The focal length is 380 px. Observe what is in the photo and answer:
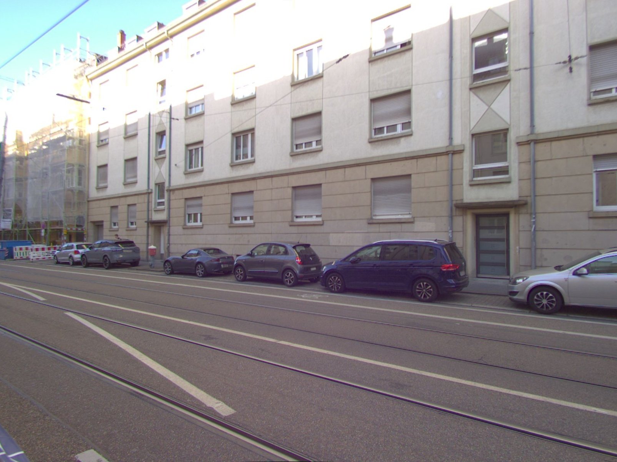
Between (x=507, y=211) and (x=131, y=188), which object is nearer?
(x=507, y=211)

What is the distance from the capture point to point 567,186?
474 inches

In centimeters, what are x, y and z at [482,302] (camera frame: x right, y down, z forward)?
(453, 182, 1031)

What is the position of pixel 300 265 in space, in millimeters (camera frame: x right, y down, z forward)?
(-271, 1164, 13356)

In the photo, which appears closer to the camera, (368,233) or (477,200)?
(477,200)

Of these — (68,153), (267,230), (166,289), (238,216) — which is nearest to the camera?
(166,289)

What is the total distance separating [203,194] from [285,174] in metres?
6.20

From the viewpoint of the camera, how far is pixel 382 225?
15.5 m

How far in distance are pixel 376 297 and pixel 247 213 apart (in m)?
10.6

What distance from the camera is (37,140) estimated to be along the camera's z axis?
32.5 m

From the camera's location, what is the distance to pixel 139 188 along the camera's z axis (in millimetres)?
26048

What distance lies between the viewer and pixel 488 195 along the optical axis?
1333cm

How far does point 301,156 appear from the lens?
17.9m

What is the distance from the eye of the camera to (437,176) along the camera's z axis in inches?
562

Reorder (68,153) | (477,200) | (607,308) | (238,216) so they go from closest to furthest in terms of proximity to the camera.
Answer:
(607,308) < (477,200) < (238,216) < (68,153)

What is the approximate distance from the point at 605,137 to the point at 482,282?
536 centimetres

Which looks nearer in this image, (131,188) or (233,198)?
(233,198)

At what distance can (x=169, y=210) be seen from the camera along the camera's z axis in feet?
78.0

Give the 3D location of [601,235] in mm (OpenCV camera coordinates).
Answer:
(8453, 115, 11552)

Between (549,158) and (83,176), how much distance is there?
32.1 meters

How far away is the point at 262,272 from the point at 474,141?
345 inches

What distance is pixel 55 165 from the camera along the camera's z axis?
2999 centimetres

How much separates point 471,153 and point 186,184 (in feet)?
52.6
